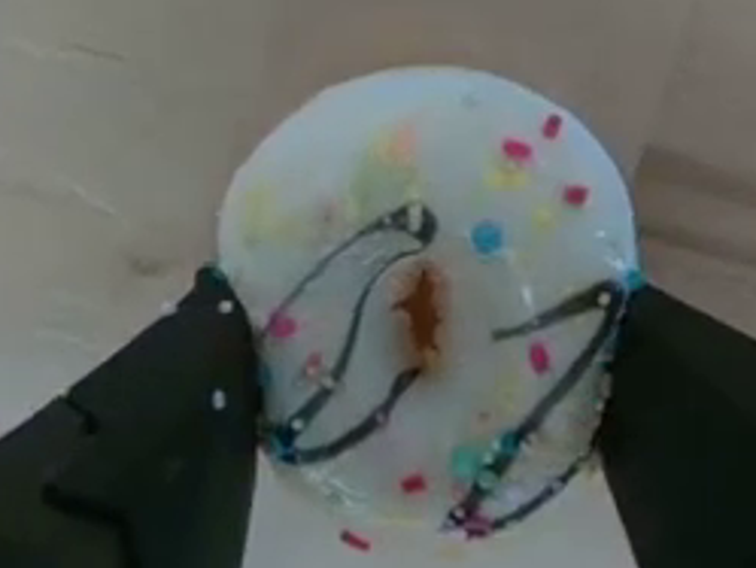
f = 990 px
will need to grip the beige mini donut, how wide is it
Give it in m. It measures about 0.037 m.
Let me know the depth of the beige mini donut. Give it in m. That's 0.090 m.
